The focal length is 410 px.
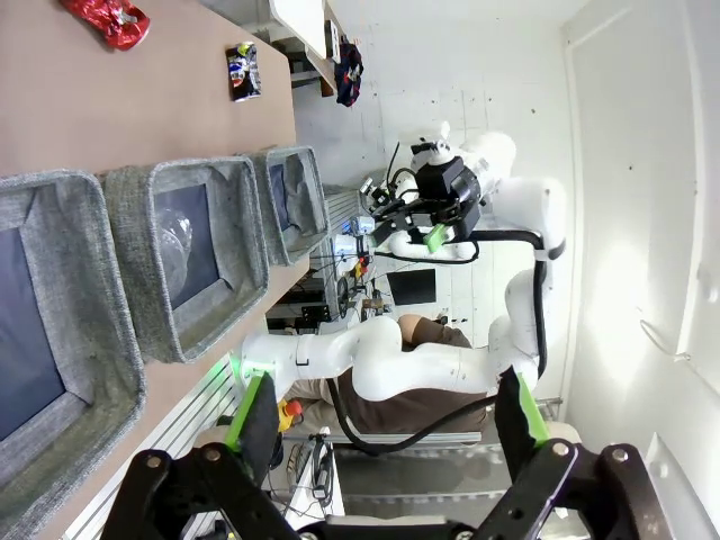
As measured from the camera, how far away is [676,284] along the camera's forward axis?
188.7cm

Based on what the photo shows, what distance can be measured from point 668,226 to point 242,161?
2434 millimetres

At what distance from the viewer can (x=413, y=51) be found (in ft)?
10.633

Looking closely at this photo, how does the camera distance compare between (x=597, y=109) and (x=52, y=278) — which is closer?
(x=52, y=278)

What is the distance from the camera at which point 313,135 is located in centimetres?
365.4

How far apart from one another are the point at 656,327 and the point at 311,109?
131.96 inches

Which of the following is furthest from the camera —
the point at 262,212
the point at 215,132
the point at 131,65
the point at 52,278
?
the point at 262,212

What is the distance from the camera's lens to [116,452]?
0.366 m

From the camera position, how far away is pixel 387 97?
11.190 feet

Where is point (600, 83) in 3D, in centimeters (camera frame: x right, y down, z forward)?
(184.6, -150.7, 256.4)

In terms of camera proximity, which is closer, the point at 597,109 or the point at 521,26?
the point at 597,109

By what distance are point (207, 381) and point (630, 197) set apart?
283.6 cm

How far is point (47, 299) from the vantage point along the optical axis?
0.292 meters

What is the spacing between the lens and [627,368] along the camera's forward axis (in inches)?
99.58

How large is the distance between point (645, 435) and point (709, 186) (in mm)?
1702

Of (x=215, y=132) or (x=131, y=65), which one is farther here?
(x=215, y=132)

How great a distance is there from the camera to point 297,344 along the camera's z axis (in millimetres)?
979

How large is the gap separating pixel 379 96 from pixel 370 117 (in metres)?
0.214

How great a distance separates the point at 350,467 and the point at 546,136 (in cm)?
347.5

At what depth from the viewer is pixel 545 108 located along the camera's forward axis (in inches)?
126.71

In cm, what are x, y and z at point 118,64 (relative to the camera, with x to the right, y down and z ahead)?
(-29.5, -25.6, 38.2)

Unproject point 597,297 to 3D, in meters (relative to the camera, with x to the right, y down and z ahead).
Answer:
(1.989, 0.177, 3.080)

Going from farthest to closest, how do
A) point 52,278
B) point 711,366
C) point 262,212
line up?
point 711,366 → point 262,212 → point 52,278
